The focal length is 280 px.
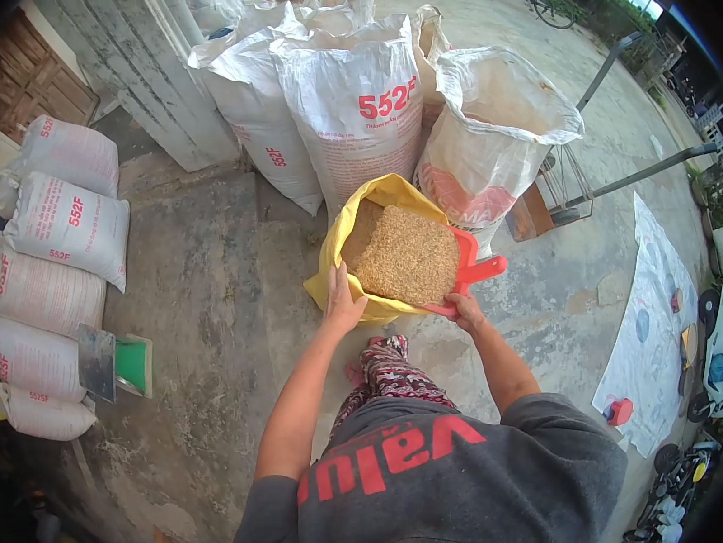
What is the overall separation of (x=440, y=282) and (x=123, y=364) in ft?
4.721

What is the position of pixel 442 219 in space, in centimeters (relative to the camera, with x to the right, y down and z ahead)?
(24.1, -15.6, 79.5)

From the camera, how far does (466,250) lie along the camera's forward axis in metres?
0.696

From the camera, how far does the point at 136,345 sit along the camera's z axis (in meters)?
1.056

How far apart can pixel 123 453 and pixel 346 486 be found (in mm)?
1938

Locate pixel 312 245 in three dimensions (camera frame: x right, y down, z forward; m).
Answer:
(-0.252, -0.134, 1.404)

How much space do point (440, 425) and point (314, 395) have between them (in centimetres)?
20.2

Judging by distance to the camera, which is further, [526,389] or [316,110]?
[316,110]

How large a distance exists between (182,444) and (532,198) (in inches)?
94.83

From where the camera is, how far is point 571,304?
4.494 ft

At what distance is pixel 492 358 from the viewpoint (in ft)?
1.524

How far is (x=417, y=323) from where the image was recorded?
1352mm

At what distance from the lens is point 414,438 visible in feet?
0.817

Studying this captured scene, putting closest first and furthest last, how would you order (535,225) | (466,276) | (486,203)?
(466,276) → (486,203) → (535,225)

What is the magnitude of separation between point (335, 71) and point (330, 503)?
82.1 cm

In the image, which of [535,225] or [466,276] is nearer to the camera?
[466,276]

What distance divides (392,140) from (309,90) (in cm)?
27.5

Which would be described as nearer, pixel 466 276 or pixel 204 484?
pixel 466 276

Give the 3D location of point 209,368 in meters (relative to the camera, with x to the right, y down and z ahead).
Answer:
(-0.746, 0.480, 1.164)

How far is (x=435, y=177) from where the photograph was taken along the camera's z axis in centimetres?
75.7

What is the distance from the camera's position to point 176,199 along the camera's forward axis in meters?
1.334

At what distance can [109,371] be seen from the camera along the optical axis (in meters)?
0.756

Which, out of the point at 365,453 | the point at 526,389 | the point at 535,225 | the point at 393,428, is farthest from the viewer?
the point at 535,225
